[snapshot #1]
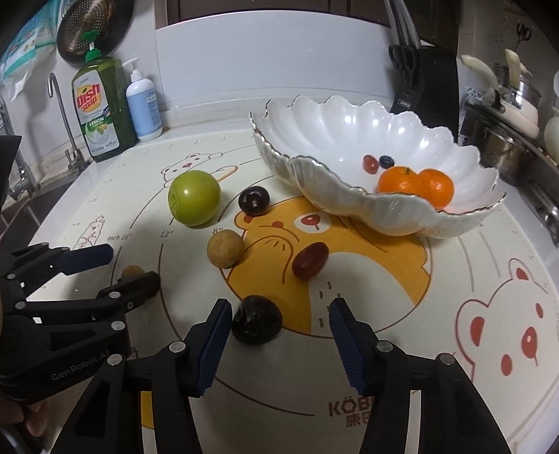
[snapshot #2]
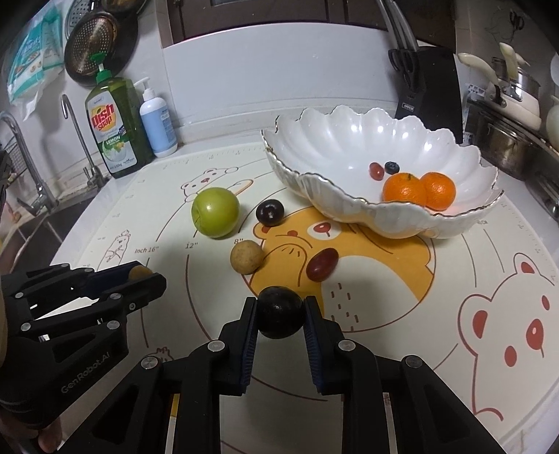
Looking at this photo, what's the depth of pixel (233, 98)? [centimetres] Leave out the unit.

43.3

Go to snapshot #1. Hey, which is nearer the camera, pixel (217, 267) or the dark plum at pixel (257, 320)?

dark plum at pixel (257, 320)

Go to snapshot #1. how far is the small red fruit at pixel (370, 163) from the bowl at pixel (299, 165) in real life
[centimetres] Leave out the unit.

14.3

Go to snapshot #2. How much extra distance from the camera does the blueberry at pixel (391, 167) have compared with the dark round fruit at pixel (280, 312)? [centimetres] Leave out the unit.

16.1

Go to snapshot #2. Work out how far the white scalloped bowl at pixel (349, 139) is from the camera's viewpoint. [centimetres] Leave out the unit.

32.6

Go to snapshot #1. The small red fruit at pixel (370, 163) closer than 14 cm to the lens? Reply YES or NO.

NO.

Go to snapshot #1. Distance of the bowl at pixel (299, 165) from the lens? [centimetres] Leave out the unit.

13.9

